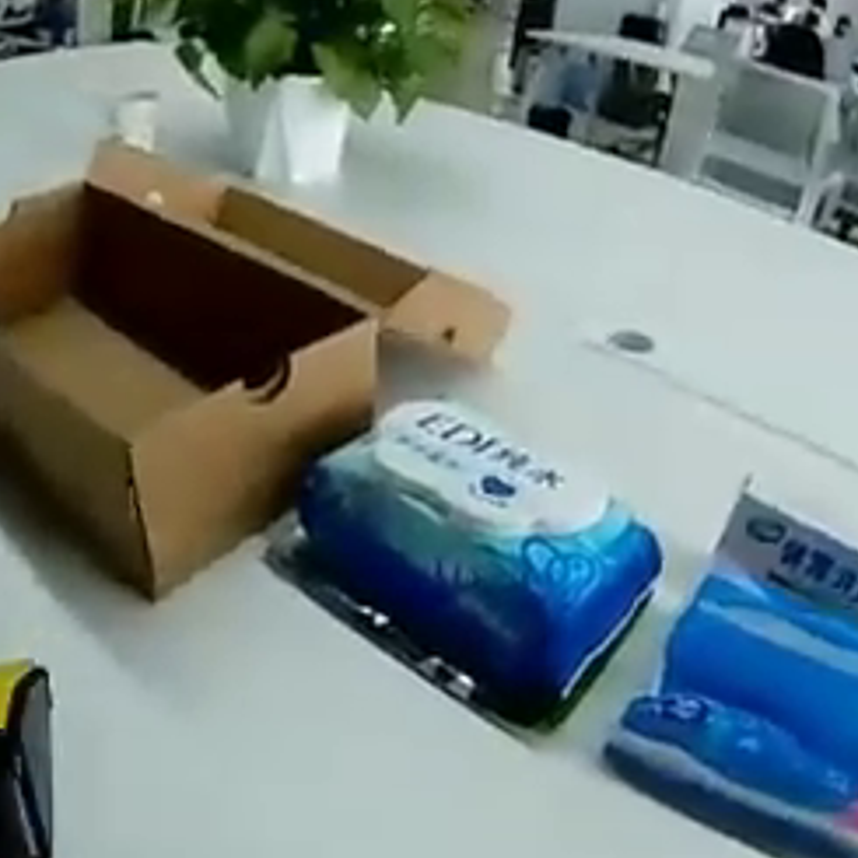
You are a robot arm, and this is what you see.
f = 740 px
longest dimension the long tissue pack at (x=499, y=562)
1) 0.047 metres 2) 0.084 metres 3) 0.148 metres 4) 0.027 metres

3)

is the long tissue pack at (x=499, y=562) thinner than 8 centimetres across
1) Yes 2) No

2)

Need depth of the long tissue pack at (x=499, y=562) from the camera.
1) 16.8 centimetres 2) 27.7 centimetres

2)

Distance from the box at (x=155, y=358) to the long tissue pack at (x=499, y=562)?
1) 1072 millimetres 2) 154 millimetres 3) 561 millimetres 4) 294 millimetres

4)

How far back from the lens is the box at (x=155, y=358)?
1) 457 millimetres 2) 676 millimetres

1)

